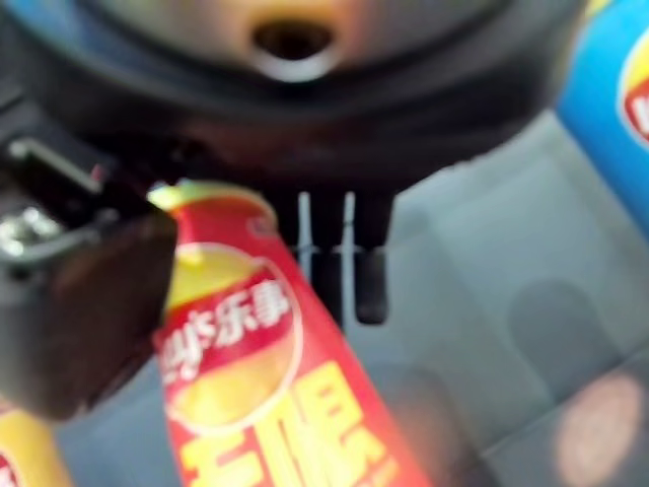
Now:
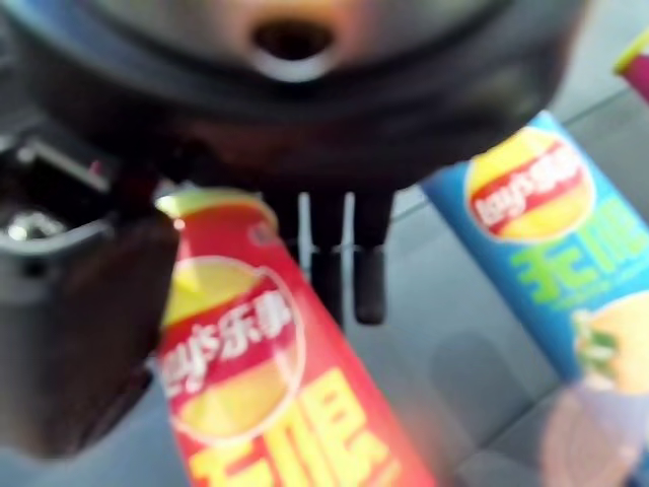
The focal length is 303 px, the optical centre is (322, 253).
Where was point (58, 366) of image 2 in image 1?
moved
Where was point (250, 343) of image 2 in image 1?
moved
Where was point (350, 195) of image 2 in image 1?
on the gripper
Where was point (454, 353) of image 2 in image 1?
[530, 302]
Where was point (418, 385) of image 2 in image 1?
[487, 334]
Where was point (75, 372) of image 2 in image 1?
moved
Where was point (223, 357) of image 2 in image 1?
moved
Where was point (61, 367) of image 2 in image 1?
moved
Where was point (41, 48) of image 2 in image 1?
on the gripper
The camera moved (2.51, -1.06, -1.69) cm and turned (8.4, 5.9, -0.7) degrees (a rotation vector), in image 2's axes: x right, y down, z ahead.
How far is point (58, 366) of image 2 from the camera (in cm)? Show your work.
In image 1: it moved, so can't triangulate
Estimated depth: about 6.9 cm
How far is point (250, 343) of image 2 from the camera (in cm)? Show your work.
In image 1: it moved, so can't triangulate
Estimated depth: about 8.3 cm
